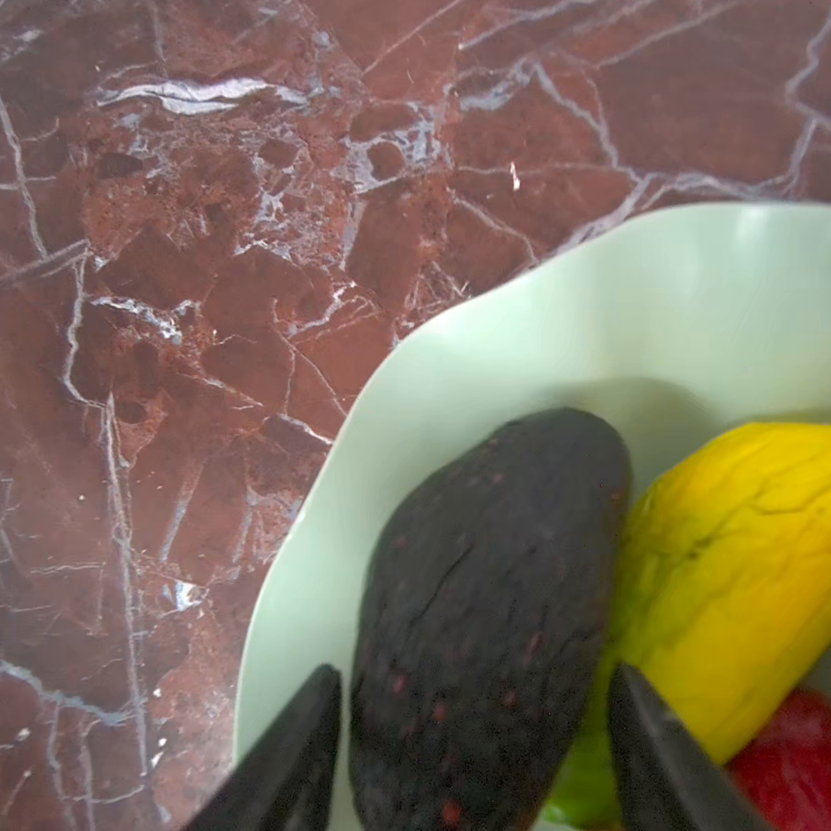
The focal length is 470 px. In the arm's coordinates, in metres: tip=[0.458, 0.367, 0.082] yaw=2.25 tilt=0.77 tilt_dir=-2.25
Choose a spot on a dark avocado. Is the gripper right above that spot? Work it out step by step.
Dark avocado: pixel (483, 575)
Going straight down, the gripper lands at: (464, 685)
Error right in the picture: about 0.007 m
Error up in the picture: about 0.020 m
Picture right, in the arm's axes = (cos(yaw), sin(yaw)) = (cos(2.25), sin(2.25)) = (-0.628, 0.778)
Picture up, in the arm's axes = (-sin(yaw), cos(yaw)) = (-0.778, -0.628)
Move = error right * picture right + error up * picture up = 0.007 * (-0.628, 0.778) + 0.020 * (-0.778, -0.628) = (-0.020, -0.007) m
Goal = tip + move = (0.458, 0.367) + (-0.020, -0.007) = (0.438, 0.360) m
Distance to move = sqrt((-0.020)^2 + (-0.007)^2) = 0.021 m
Lined up (within 0.02 m)? 0.021 >= 0.02, so no
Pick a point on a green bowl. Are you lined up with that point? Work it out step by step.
Green bowl: pixel (757, 302)
Going straight down, the gripper lands at: (464, 685)
Error right in the picture: about 0.072 m
Error up in the picture: about 0.079 m
Picture right, in the arm's axes = (cos(yaw), sin(yaw)) = (cos(2.25), sin(2.25)) = (-0.628, 0.778)
Picture up, in the arm's axes = (-sin(yaw), cos(yaw)) = (-0.778, -0.628)
Move = error right * picture right + error up * picture up = 0.072 * (-0.628, 0.778) + 0.079 * (-0.778, -0.628) = (-0.107, 0.006) m
Goal = tip + move = (0.458, 0.367) + (-0.107, 0.006) = (0.351, 0.373) m
Distance to move = sqrt((-0.107)^2 + 0.006^2) = 0.107 m
Lined up (within 0.02 m)? 0.107 >= 0.02, so no
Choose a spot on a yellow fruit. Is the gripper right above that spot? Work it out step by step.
Yellow fruit: pixel (757, 561)
Going straight down, the gripper lands at: (464, 685)
Error right in the picture: about 0.063 m
Error up in the picture: about 0.021 m
Picture right, in the arm's axes = (cos(yaw), sin(yaw)) = (cos(2.25), sin(2.25)) = (-0.628, 0.778)
Picture up, in the arm's axes = (-sin(yaw), cos(yaw)) = (-0.778, -0.628)
Move = error right * picture right + error up * picture up = 0.063 * (-0.628, 0.778) + 0.021 * (-0.778, -0.628) = (-0.056, 0.036) m
Goal = tip + move = (0.458, 0.367) + (-0.056, 0.036) = (0.402, 0.403) m
Distance to move = sqrt((-0.056)^2 + 0.036^2) = 0.067 m
Lined up (within 0.02 m)? 0.067 >= 0.02, so no
